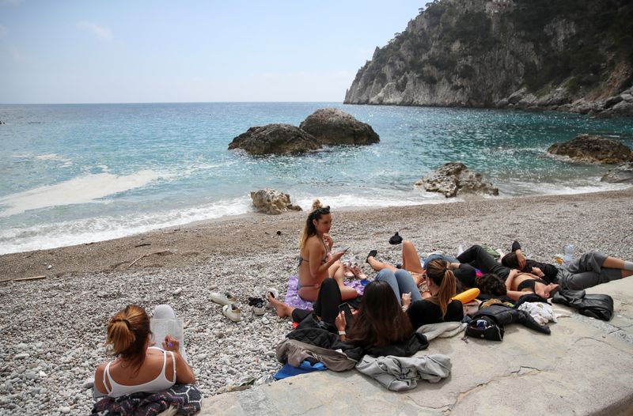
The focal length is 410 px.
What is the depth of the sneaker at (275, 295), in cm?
630.3
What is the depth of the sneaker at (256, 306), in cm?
600.4
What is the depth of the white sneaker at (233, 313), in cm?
579.7
